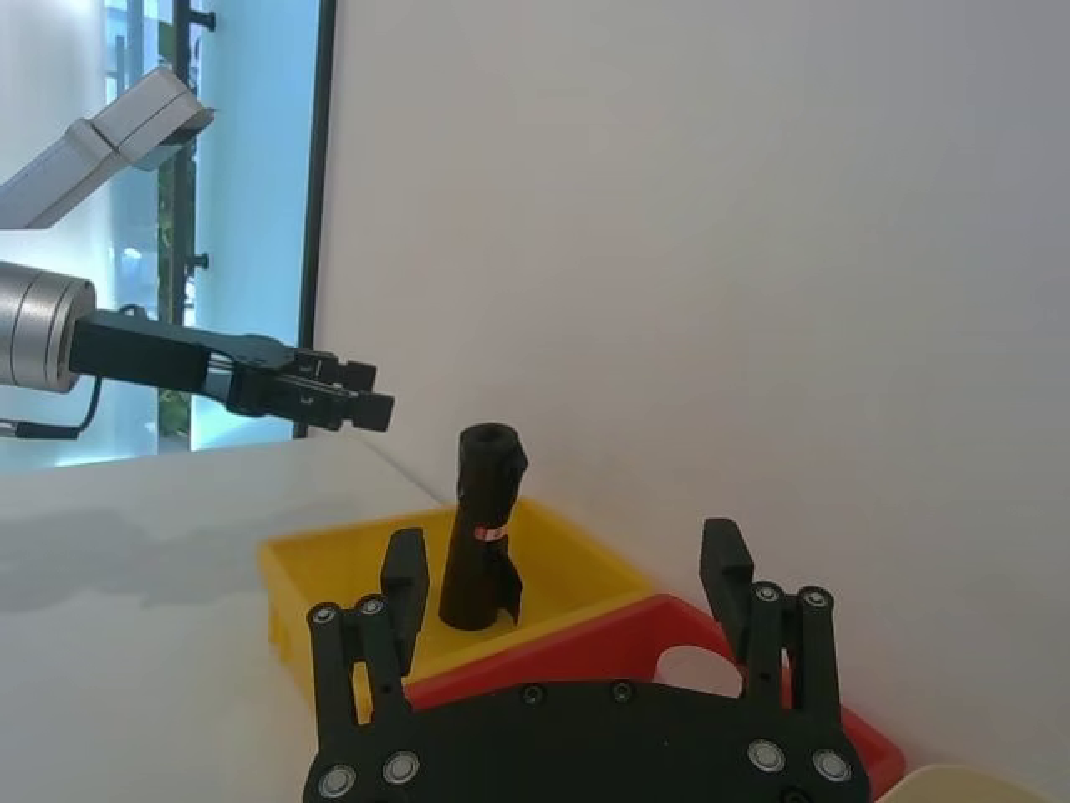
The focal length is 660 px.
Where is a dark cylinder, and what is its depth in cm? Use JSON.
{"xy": [480, 584], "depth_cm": 49.9}
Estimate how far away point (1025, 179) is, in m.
0.33
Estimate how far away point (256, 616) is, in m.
0.49
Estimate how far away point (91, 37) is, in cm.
149.2
